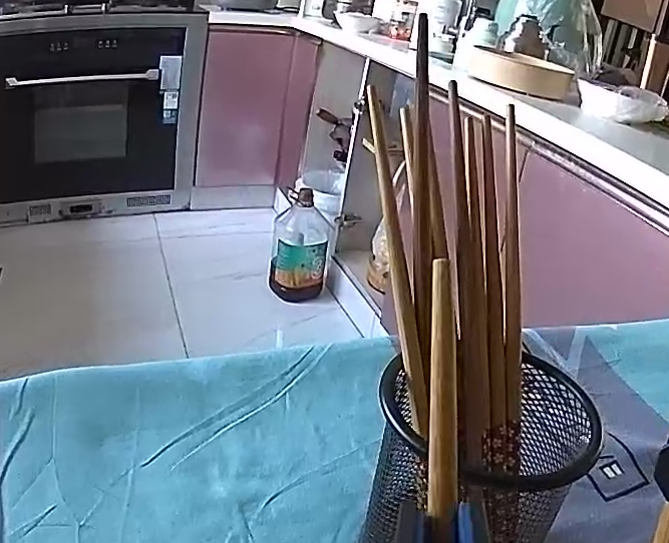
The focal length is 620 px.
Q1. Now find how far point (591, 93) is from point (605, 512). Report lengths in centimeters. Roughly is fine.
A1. 95 centimeters

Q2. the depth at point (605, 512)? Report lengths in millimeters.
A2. 296 millimeters

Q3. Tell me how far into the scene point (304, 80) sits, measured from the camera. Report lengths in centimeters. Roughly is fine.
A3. 218 centimeters

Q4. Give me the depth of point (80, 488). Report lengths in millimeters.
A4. 274 millimeters

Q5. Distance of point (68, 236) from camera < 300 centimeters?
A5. yes

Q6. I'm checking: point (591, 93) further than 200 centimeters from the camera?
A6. no

